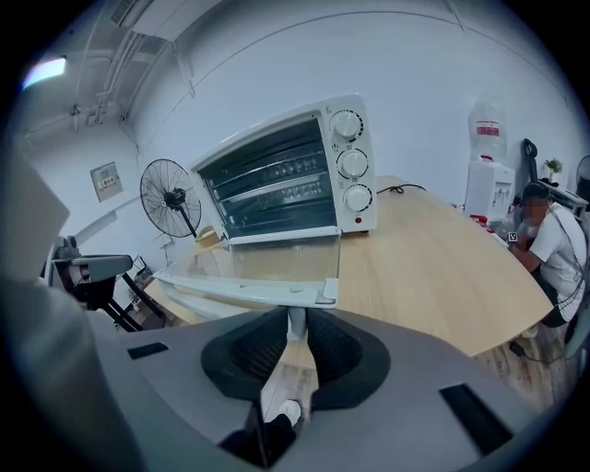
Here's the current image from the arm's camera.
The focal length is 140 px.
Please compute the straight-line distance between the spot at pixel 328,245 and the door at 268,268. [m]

Straight line: 0.13 m.

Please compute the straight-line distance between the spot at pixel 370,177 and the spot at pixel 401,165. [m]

Straight line: 0.95 m.

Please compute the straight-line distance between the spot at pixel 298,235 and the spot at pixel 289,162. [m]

Straight line: 0.16 m.

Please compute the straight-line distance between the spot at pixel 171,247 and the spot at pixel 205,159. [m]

Straight line: 2.92 m.

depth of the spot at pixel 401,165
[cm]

Close to 80 cm.

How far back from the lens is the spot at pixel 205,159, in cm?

26 cm, roughly.

